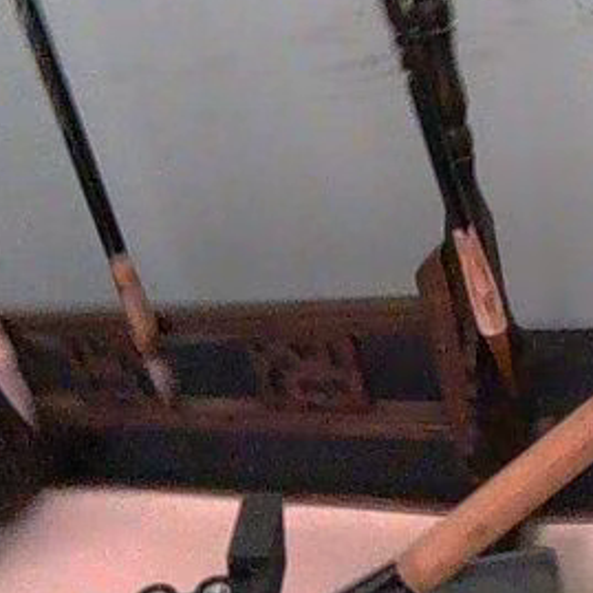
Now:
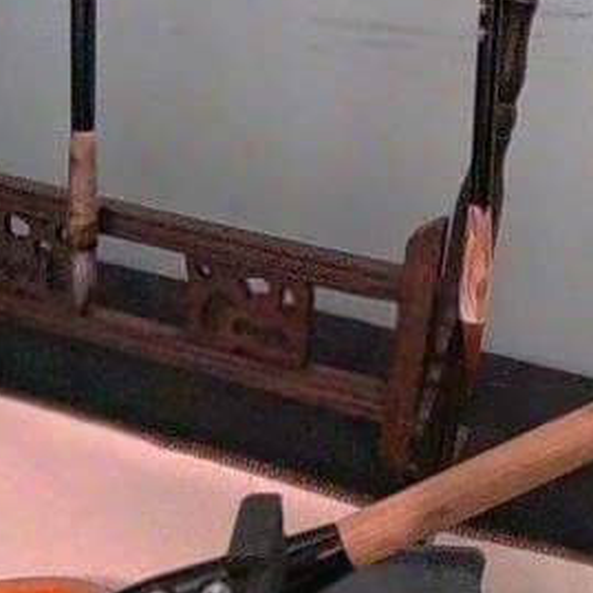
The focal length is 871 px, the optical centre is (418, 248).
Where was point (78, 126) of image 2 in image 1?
[113, 253]
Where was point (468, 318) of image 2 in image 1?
[487, 331]
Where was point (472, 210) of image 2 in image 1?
[456, 234]
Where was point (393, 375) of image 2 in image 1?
[446, 397]
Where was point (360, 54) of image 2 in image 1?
[368, 88]
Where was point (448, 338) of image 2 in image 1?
[475, 356]
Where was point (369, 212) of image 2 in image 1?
[425, 230]
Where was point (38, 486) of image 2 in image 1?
[181, 566]
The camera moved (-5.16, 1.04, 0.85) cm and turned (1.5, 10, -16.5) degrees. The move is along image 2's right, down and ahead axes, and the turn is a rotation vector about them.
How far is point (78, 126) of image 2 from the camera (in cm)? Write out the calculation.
Match in image 1: (113, 253)
Lens distortion: small
With the camera's turn undone = (113, 253) rotated by (-1.5, -10, 16.5) degrees = (-59, 160)
Shift in x = -59 - 78 = -137 px
Pixels from centre = -59 - 418 = -477 px
Depth = (focal length * move right - pixels from centre * move ahead) / shift = (871 * (-5.16) - (-477) * 0.85) / (-137) = (-4494.36 - (-405.45)) / (-137) = -4088.91 / (-137) = 29.8 cm
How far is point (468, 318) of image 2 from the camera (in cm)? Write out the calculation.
Match in image 1: (487, 331)
Lens distortion: small
With the camera's turn undone = (487, 331) rotated by (-1.5, -10, 16.5) degrees = (307, 349)
Shift in x = 307 - 468 = -161 px
Pixels from centre = 307 - 418 = -111 px
Depth = (focal length * move right - pixels from centre * move ahead) / shift = (871 * (-5.16) - (-111) * 0.85) / (-161) = (-4494.36 - (-94.35)) / (-161) = -4400.01 / (-161) = 27.3 cm
